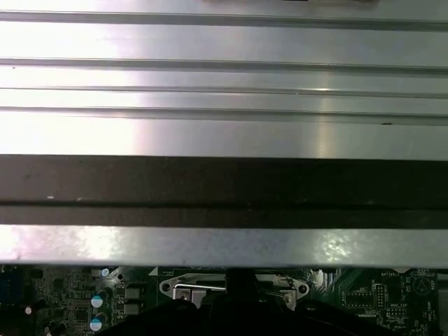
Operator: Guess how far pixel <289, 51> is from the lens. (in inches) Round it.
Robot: 9in
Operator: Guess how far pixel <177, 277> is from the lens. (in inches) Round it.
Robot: 7in
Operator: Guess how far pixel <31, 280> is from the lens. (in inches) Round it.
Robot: 8in
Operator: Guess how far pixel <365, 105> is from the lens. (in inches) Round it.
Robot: 9in
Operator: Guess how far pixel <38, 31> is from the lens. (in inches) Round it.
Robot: 9in
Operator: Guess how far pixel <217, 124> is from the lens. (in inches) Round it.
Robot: 9in
